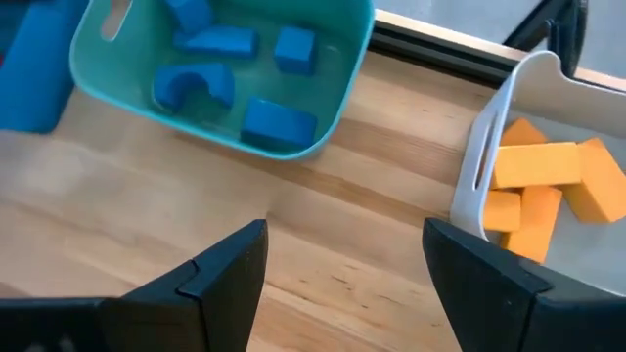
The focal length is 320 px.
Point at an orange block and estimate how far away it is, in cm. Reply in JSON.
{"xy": [597, 197], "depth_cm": 23.6}
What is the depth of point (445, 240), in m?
0.089
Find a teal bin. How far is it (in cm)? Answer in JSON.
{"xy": [115, 64], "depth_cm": 26.4}
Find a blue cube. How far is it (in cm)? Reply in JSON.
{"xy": [294, 50], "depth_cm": 27.0}
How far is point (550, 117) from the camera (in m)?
0.274
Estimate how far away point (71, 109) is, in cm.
31.6
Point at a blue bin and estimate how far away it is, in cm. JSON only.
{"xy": [37, 22], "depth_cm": 26.2}
